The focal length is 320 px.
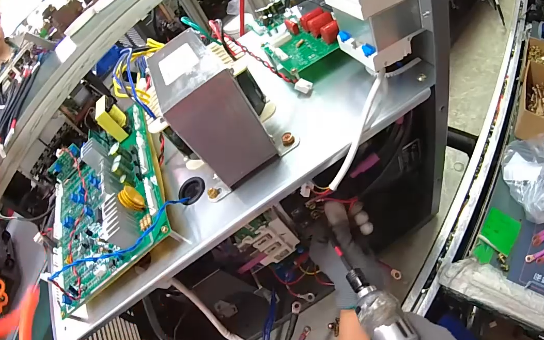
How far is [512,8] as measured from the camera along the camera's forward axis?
2.204 ft

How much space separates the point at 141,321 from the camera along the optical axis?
0.466m

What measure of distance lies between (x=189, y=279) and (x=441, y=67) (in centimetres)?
35.0

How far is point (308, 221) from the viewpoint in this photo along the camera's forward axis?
0.390 meters

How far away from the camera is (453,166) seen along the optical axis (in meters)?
0.510

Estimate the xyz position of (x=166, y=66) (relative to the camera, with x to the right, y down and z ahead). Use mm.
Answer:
(-88, -86, 243)

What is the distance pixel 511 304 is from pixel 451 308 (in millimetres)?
154

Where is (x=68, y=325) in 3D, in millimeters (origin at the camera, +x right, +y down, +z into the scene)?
(-242, 169, 279)

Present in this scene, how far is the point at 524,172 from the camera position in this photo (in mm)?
405

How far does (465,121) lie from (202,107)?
1.778 ft

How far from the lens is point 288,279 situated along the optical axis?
45.4 cm

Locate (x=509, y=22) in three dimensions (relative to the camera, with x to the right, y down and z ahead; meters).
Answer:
(0.654, -0.445, 0.642)

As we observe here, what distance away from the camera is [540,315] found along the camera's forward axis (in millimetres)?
296

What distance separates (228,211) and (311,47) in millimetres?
186

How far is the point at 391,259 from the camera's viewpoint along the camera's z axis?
0.463m

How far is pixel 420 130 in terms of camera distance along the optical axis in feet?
1.180

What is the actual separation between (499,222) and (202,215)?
17.09 inches
